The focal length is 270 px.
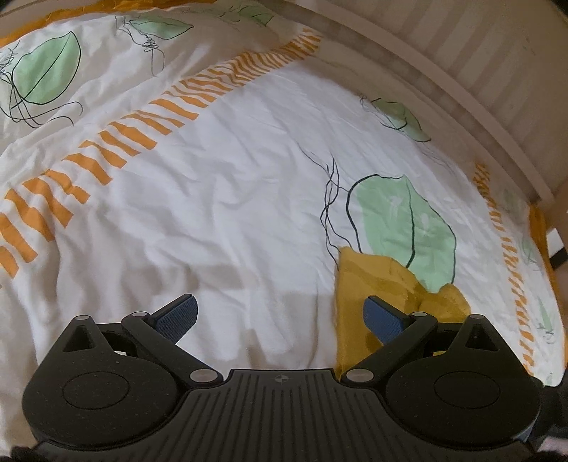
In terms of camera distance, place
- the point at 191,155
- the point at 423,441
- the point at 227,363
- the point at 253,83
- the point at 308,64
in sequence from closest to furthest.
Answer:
the point at 423,441, the point at 227,363, the point at 191,155, the point at 253,83, the point at 308,64

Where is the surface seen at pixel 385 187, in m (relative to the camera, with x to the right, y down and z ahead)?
(0.187, -0.091, 0.447)

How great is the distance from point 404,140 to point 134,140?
2.070 feet

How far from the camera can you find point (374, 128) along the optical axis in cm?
58.6

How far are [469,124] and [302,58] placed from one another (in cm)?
75.3

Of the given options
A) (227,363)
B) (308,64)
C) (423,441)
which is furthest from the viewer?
(308,64)

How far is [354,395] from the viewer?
0.053 m

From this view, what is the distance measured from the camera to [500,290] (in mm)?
418

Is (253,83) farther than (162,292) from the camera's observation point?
Yes

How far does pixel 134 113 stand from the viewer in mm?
309

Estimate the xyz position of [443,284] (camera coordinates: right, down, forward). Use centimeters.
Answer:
(24.8, 7.2, 34.7)

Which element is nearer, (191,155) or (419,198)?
(191,155)

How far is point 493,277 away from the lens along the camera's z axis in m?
0.434

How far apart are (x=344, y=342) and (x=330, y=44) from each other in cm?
98.0

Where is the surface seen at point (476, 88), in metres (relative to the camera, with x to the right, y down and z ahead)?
(0.800, -0.611, 0.731)

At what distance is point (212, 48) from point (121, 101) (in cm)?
26.5

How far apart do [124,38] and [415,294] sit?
62.1 cm

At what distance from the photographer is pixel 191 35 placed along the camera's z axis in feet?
1.339

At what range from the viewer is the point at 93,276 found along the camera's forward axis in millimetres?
176

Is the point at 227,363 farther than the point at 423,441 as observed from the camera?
Yes

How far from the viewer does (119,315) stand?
0.556 ft

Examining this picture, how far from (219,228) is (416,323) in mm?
208

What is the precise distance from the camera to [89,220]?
7.91 inches
